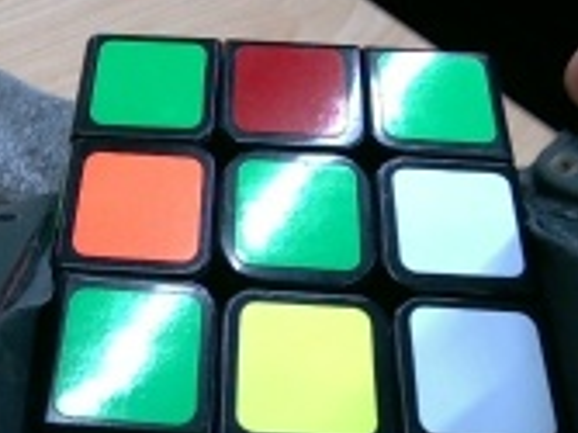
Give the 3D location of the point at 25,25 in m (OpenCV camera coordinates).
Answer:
(-0.132, -0.095, 0.365)

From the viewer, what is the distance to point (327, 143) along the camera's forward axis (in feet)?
0.332

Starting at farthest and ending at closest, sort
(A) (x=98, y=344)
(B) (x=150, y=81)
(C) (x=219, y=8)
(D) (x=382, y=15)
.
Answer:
(D) (x=382, y=15) → (C) (x=219, y=8) → (B) (x=150, y=81) → (A) (x=98, y=344)

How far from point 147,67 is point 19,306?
0.044 meters

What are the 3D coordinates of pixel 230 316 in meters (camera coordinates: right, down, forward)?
(-0.007, 0.012, 0.086)

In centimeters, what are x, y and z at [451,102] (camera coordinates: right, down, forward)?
(2.3, -1.6, 11.0)

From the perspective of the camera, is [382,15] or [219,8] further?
[382,15]

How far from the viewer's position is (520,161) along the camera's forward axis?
478mm

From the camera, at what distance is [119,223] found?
91 mm

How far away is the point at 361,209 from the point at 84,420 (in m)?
0.042

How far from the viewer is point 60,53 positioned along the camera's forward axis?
14.26 inches

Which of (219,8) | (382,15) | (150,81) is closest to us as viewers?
(150,81)

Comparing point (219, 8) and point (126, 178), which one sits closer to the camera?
point (126, 178)

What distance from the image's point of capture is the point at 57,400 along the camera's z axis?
0.078 metres

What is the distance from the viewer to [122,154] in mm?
97

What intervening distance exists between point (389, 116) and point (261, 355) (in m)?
0.041

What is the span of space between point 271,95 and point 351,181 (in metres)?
0.018

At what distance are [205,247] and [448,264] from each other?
2.9 cm

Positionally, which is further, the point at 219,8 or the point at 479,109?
the point at 219,8

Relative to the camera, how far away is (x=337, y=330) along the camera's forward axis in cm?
8.6

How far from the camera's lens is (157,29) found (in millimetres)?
413

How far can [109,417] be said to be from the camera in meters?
0.078
